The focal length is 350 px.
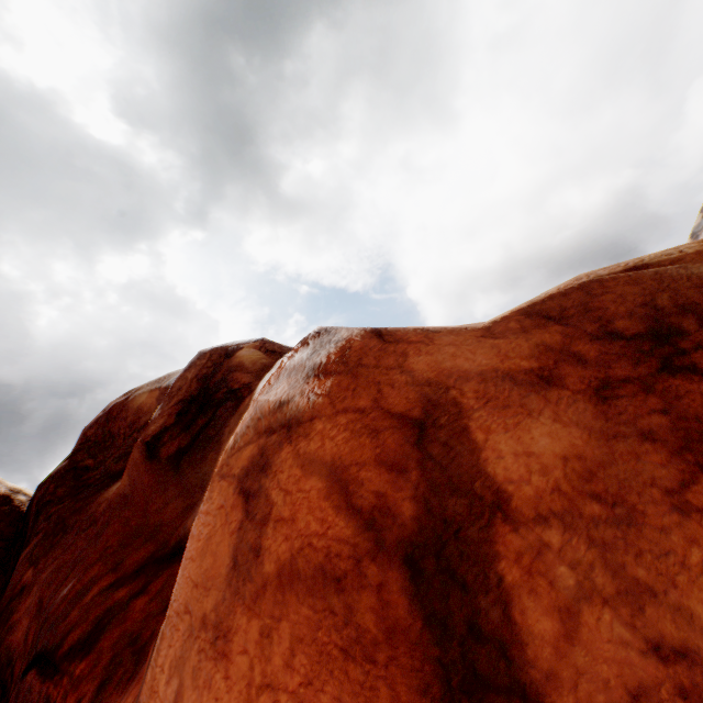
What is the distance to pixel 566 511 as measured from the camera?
7.92ft

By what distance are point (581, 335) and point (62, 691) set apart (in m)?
7.30

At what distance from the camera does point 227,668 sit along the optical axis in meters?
2.39

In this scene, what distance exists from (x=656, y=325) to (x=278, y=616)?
14.8 ft

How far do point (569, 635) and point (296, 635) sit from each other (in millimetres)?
1588

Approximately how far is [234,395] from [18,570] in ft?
21.6

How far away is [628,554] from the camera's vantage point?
2180 millimetres

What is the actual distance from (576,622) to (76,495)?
35.9ft

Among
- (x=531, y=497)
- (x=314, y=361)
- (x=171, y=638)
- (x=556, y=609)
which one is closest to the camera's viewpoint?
(x=556, y=609)

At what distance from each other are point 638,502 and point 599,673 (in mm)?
1238

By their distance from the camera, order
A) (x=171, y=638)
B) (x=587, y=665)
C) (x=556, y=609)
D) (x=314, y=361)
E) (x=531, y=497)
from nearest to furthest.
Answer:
(x=587, y=665) < (x=556, y=609) < (x=531, y=497) < (x=171, y=638) < (x=314, y=361)

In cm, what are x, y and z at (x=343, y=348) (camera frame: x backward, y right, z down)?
(-418, -10, -3)

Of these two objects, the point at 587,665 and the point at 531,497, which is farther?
the point at 531,497

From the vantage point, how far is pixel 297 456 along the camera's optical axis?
3.09 metres

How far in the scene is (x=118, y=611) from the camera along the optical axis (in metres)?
4.59

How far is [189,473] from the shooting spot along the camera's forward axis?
6.27 meters

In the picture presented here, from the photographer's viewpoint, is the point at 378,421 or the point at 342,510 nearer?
the point at 342,510

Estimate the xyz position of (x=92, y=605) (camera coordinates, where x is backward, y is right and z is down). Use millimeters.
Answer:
(-4738, -3487, 3428)

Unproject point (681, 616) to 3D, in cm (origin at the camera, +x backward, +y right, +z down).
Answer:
(-184, 173, 139)

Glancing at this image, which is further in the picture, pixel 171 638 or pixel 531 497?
pixel 171 638

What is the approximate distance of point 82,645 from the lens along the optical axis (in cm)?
434

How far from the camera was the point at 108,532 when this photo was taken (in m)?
5.77

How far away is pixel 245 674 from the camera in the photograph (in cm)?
230
